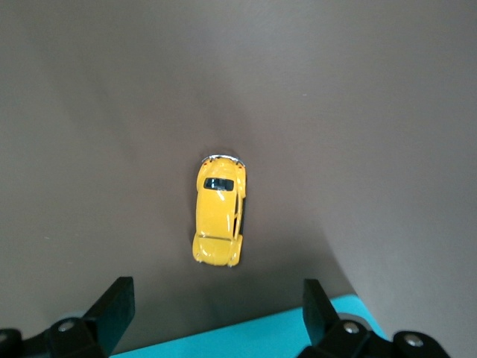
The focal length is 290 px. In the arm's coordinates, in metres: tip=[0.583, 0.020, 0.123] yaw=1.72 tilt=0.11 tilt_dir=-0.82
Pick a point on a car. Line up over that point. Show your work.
Car: pixel (218, 212)
Where the gripper would land: (238, 225)
Error right in the image ≈ -0.017 m
Error up in the image ≈ 0.015 m
Image right, in the arm's axes = (cos(yaw), sin(yaw)) = (cos(1.72), sin(1.72)) = (-0.149, 0.989)
Image up, in the arm's axes = (-sin(yaw), cos(yaw)) = (-0.989, -0.149)
Move = error right × image right + error up × image up = -0.017 × (-0.149, 0.989) + 0.015 × (-0.989, -0.149) = (-0.012, -0.019) m
Target = tip + move = (0.583, 0.020) + (-0.012, -0.019) = (0.571, 0.001) m
Length of the move = √((-0.012)² + (-0.019)²) = 0.022 m
Already lined up (within 0.02 m)? 0.022 ≥ 0.02, so no
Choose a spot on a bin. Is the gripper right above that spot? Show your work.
Bin: pixel (254, 336)
Where the gripper would land: (238, 225)
Error right in the image ≈ 0.015 m
Error up in the image ≈ -0.117 m
Image right, in the arm's axes = (cos(yaw), sin(yaw)) = (cos(1.72), sin(1.72)) = (-0.149, 0.989)
Image up, in the arm's axes = (-sin(yaw), cos(yaw)) = (-0.989, -0.149)
Move = error right × image right + error up × image up = 0.015 × (-0.149, 0.989) + (-0.117) × (-0.989, -0.149) = (0.113, 0.032) m
Target = tip + move = (0.583, 0.020) + (0.113, 0.032) = (0.696, 0.052) m
Length of the move = √(0.113² + 0.032²) = 0.117 m
Lined up (within 0.02 m)? 0.117 ≥ 0.02, so no
